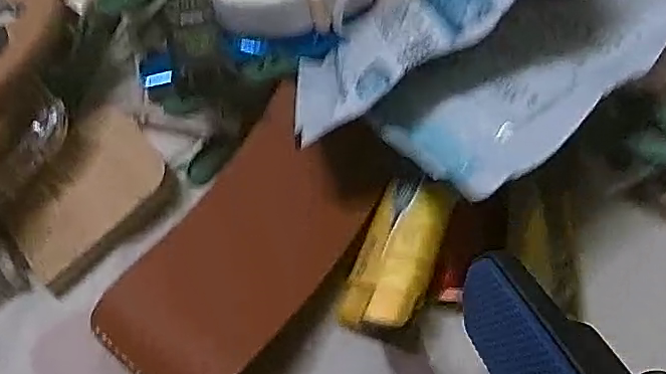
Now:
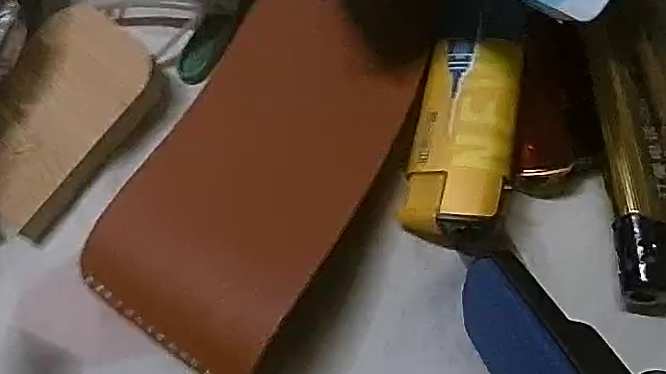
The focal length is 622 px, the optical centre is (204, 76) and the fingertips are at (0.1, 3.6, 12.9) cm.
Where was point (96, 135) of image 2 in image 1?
[116, 218]
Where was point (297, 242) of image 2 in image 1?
[254, 323]
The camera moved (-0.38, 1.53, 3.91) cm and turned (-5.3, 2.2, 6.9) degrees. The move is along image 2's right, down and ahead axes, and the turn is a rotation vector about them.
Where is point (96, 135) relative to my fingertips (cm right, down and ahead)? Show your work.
In image 1: (116, 218)
Lens distortion: too large to triangulate
Depth by eye: about 14.3 cm
Right of the camera = (x - centre x) * depth / focal length = (96 - 204) * 14.3 / 622 = -2.5 cm
Down from the camera = (y - centre y) * depth / focal length = (135 - 76) * 14.3 / 622 = 1.4 cm
From the fingertips = (right, down, depth) - fingertips = (-2.5, 1.4, 14.3) - (0.1, 3.6, 12.9) = (-2.6, -2.2, 1.4) cm
Between the fingers? no
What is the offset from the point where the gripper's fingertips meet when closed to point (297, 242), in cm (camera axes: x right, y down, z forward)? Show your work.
In image 1: (254, 323)
Lens distortion: large, but it mostly cancels out here
Without the rotation = (254, 323) rotated by (5.3, -2.2, -6.9) degrees = (254, 252)
Shift in x = 254 - 297 = -43 px
Pixels from centre = 254 - 204 = 50 px
Depth = (focal length * move right - pixels from centre * move ahead) / shift = (622 * (-0.38) - 50 * 3.91) / (-43) = (-236.36 - 195.5) / (-43) = -431.86 / (-43) = 10.0 cm
Right of the camera = (x - centre x) * depth / focal length = (297 - 204) * 10.0 / 622 = 1.5 cm
Down from the camera = (y - centre y) * depth / focal length = (242 - 76) * 10.0 / 622 = 2.7 cm
From the fingertips = (right, down, depth) - fingertips = (1.5, 2.7, 10.0) - (0.1, 3.6, 12.9) = (1.4, -0.9, -2.9) cm
Between the fingers? maybe
